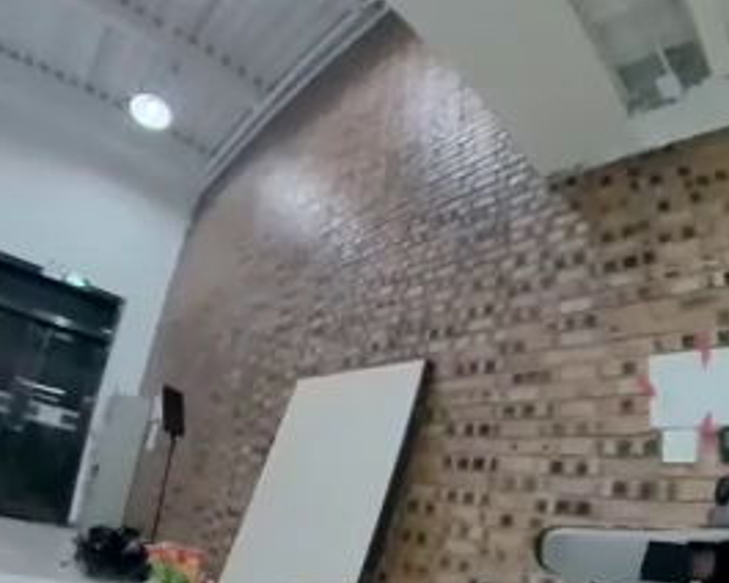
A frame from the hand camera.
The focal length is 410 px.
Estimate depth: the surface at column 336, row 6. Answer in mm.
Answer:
4409 mm.
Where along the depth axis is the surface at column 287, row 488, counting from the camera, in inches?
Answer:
68.6 in.
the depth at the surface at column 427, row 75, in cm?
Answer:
283.5 cm.
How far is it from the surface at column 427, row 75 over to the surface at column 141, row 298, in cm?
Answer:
484.4 cm.
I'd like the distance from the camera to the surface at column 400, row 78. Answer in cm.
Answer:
310.3 cm.
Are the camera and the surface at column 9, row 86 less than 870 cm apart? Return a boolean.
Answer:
True
